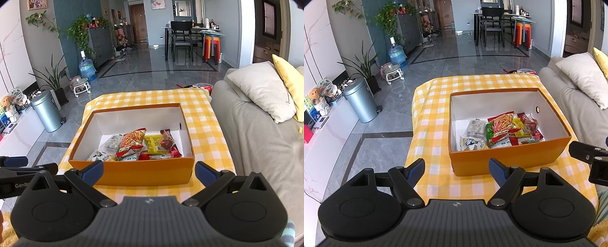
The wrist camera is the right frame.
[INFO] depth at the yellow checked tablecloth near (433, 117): 0.522 meters.
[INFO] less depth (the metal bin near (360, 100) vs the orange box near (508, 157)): The orange box.
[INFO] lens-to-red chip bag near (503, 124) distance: 0.354 meters.
